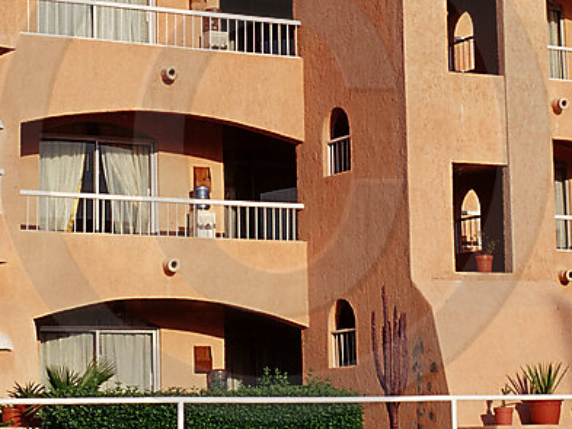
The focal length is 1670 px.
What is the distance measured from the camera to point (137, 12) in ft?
94.6

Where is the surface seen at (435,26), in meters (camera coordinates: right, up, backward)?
(2.49, 3.12, -27.64)

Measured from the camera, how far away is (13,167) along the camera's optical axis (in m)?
26.4

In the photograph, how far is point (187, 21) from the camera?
2911 cm

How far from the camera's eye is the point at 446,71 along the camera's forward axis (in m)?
27.6

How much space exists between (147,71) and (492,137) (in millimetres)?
5850

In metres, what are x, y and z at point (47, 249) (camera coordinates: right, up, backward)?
(-3.76, -0.55, -26.39)

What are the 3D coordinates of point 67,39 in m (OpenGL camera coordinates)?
(-3.54, 2.83, -26.99)

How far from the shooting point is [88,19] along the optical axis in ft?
93.0

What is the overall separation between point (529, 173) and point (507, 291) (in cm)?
219

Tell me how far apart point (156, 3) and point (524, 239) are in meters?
7.71

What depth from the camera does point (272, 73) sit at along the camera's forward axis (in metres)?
29.0

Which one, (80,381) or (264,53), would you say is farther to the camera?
(264,53)

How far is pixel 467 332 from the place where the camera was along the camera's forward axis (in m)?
26.4

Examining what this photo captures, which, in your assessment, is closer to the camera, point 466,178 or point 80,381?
point 80,381

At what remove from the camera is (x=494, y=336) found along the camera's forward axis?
2667 cm

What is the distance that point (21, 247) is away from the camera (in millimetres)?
26165

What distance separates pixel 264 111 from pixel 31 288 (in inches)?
213

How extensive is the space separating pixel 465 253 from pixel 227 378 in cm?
484

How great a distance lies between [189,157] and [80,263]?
12.4 ft
